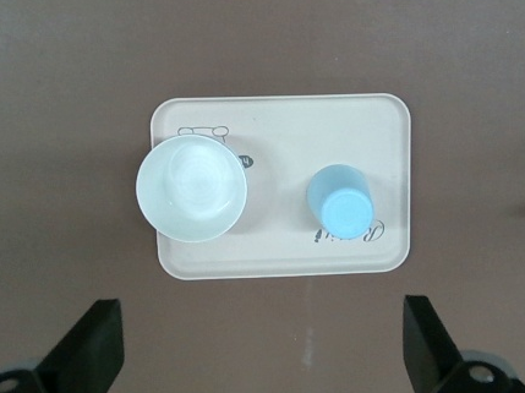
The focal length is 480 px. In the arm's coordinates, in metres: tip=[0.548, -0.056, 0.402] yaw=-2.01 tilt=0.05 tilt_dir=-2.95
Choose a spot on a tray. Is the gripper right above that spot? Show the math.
Tray: at (284, 138)
Where the gripper would land: (276, 135)
Offset right in the picture ≈ 0.008 m
Offset up in the picture ≈ -0.004 m
Picture right, in the arm's axes = (cos(yaw), sin(yaw)) = (cos(-2.01), sin(-2.01)) = (-0.425, -0.905)
Picture up, in the arm's axes = (-sin(yaw), cos(yaw)) = (0.905, -0.425)
Move = offset right * picture right + offset up * picture up = 0.008 * (-0.425, -0.905) + (-0.004) * (0.905, -0.425) = (-0.007, -0.006) m
Target = tip + move = (0.548, -0.056) + (-0.007, -0.006) = (0.541, -0.062) m
Distance to move = sqrt((-0.007)^2 + (-0.006)^2) = 0.009 m
Lined up (within 0.02 m)? 0.009 < 0.02, so yes
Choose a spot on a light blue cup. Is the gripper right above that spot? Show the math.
Light blue cup: at (338, 194)
Where the gripper would land: (276, 135)
Offset right in the picture ≈ 0.063 m
Offset up in the picture ≈ -0.049 m
Picture right, in the arm's axes = (cos(yaw), sin(yaw)) = (cos(-2.01), sin(-2.01)) = (-0.425, -0.905)
Picture up, in the arm's axes = (-sin(yaw), cos(yaw)) = (0.905, -0.425)
Move = offset right * picture right + offset up * picture up = 0.063 * (-0.425, -0.905) + (-0.049) * (0.905, -0.425) = (-0.071, -0.036) m
Target = tip + move = (0.548, -0.056) + (-0.071, -0.036) = (0.477, -0.092) m
Distance to move = sqrt((-0.071)^2 + (-0.036)^2) = 0.080 m
Lined up (within 0.02 m)? 0.080 >= 0.02, so no
